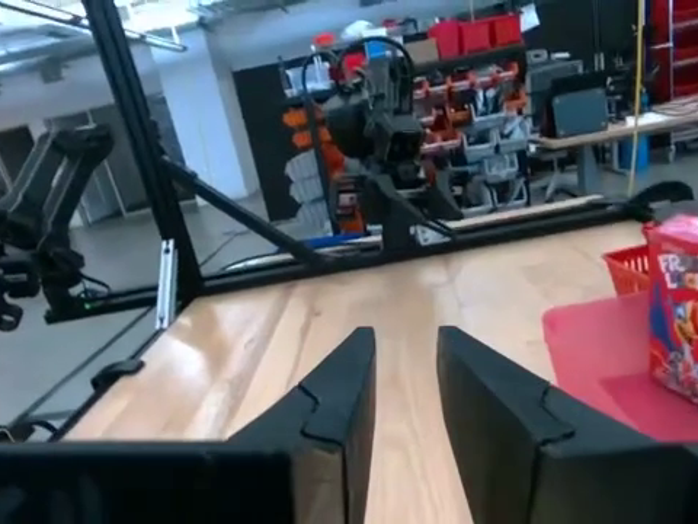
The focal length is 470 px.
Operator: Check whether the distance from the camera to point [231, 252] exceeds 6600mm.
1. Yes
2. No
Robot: 2. No
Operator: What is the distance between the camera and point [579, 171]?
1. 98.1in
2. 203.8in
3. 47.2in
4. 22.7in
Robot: 1. 98.1in
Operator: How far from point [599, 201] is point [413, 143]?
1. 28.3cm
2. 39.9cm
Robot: 2. 39.9cm
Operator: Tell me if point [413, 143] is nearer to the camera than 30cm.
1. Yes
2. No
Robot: 2. No
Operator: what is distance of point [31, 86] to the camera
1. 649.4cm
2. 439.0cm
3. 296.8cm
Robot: 2. 439.0cm
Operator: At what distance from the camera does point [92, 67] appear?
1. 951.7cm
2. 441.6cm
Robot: 2. 441.6cm
